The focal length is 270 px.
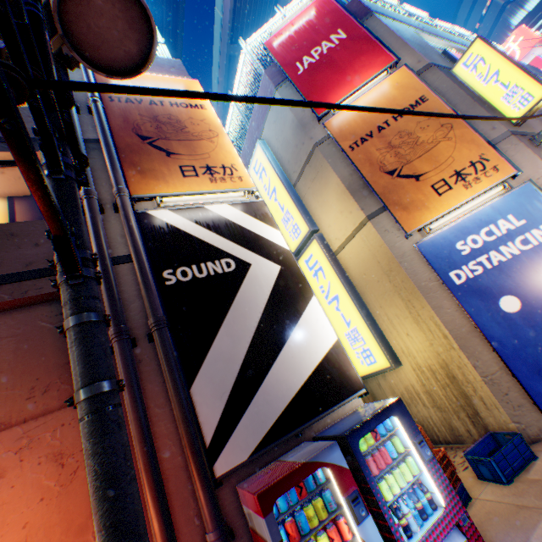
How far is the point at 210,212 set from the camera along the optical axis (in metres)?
5.41

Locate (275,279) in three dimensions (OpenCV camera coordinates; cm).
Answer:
(9, 15, 509)

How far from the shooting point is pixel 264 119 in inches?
414

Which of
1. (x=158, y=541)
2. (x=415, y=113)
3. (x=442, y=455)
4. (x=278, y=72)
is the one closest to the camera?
(x=415, y=113)

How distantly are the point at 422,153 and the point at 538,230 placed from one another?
121 inches

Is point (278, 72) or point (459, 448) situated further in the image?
point (278, 72)

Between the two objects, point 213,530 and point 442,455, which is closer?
point 213,530

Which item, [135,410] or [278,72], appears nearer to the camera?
[135,410]

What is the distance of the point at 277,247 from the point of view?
551 cm

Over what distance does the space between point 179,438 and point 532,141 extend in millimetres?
9880

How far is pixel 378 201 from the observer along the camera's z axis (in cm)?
735

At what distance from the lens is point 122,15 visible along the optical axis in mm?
2379

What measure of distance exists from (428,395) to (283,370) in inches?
193

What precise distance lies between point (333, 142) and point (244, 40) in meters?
17.5

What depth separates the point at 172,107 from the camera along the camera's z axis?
22.3 ft

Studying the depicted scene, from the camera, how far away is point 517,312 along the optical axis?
18.2ft

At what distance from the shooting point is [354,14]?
29.6 ft

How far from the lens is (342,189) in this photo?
7.89 metres

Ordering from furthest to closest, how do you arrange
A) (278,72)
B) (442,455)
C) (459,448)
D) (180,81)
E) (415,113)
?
1. (278,72)
2. (180,81)
3. (459,448)
4. (442,455)
5. (415,113)

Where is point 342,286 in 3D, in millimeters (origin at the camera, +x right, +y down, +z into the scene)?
(2187, 479, 8281)

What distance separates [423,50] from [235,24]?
1597 cm

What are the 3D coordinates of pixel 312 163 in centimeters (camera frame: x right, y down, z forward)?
(133, -346, 876)

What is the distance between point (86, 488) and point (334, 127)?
9317 millimetres
